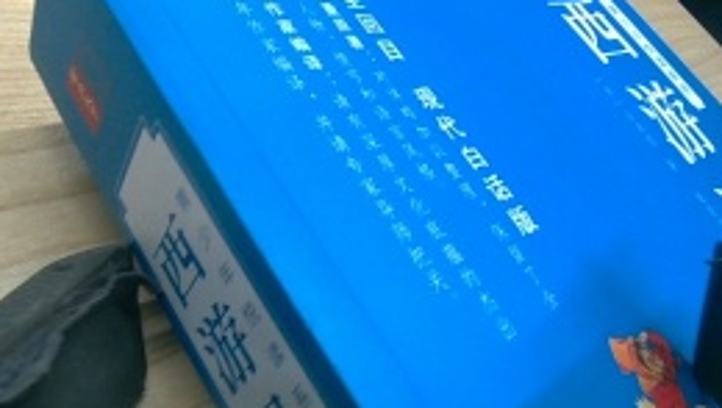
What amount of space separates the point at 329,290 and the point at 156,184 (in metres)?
0.03

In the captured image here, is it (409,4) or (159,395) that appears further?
(409,4)

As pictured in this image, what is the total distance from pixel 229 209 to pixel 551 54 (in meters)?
0.10

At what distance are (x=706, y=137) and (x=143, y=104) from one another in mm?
145

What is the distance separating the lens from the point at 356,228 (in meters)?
0.07

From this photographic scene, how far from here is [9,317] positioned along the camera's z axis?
63 millimetres

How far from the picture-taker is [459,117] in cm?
10.0

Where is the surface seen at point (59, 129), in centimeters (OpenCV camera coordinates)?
(-5.8, -1.4, 11.6)

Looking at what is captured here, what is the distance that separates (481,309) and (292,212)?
0.03 m

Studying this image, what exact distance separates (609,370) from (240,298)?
0.05 m

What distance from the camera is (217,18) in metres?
0.09

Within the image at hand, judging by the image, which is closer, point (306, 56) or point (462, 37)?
point (306, 56)

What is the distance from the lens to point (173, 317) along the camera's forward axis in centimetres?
7.9

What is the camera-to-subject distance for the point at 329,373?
0.210 feet

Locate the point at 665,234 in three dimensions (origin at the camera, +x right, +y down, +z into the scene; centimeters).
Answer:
(5.9, 0.6, 11.7)

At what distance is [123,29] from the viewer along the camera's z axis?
0.259 ft

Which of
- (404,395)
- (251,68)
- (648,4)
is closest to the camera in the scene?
(404,395)

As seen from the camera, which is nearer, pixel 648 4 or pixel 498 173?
pixel 498 173

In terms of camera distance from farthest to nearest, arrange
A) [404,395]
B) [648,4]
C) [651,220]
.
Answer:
[648,4]
[651,220]
[404,395]

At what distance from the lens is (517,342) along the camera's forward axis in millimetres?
73

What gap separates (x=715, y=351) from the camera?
0.276 ft

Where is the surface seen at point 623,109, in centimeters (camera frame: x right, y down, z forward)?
(6.2, -2.2, 14.4)

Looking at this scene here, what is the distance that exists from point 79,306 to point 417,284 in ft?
0.13
